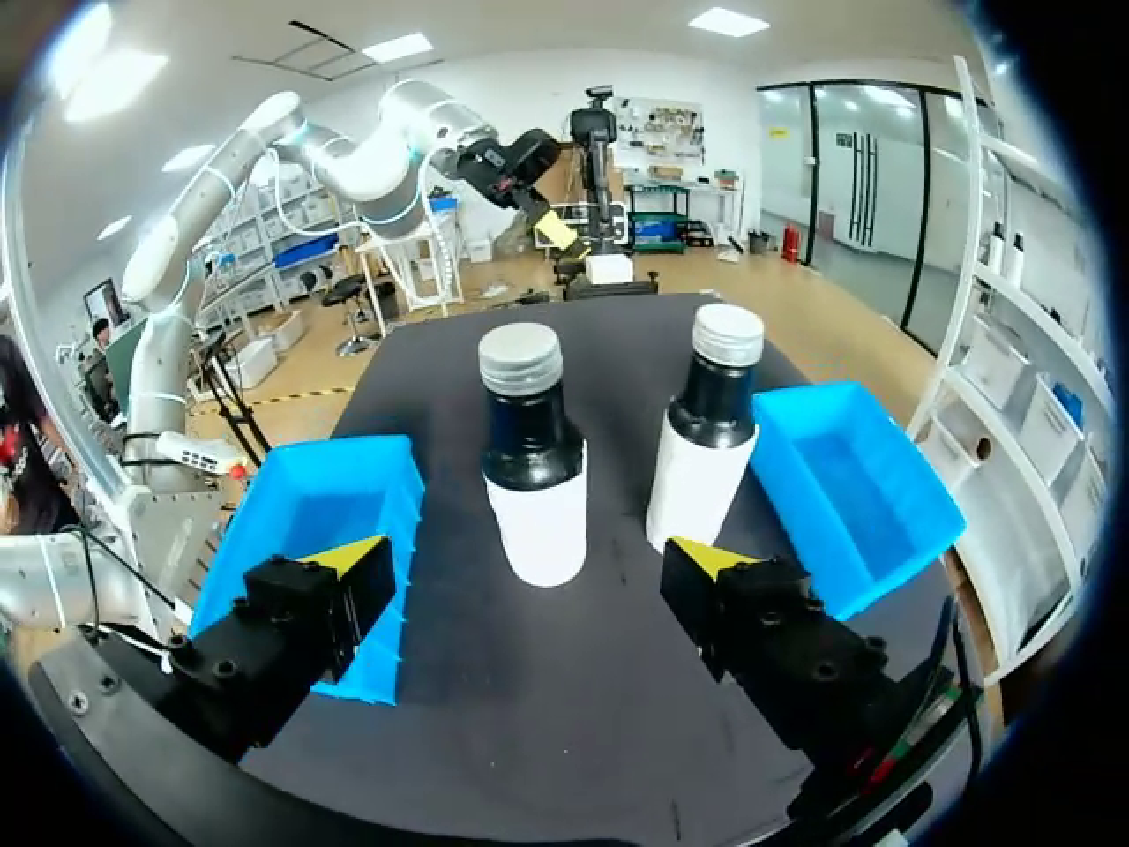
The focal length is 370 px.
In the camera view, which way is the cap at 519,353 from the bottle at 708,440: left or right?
left
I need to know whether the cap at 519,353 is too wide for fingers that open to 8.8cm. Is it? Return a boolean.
false
